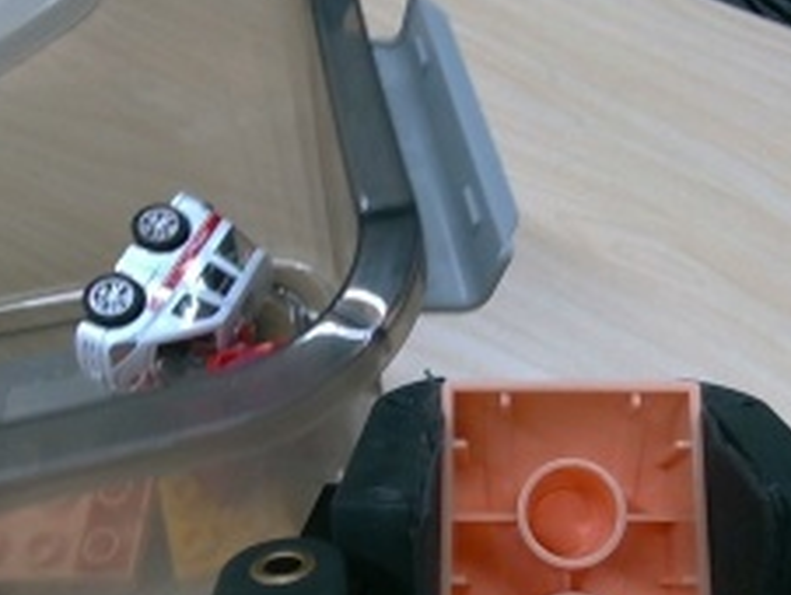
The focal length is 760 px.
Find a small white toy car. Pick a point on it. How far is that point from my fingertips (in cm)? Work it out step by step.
Where the fingertips would meet: at (559, 436), depth: about 11.2 cm
Small white toy car: at (183, 292), depth: about 22.6 cm
Ahead = object depth - fingertip depth = 22.6 - 11.2 = 11.4 cm
Right of the fingertips: about -10.3 cm
Down from the fingertips: about -3.6 cm
Straight-line distance = sqrt(ahead^2 + right^2 + down^2) = sqrt(11.4^2 + (-10.3)^2 + (-3.6)^2) = 15.8 cm
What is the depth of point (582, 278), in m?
0.287
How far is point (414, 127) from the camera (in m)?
0.178
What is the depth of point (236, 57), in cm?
34.8
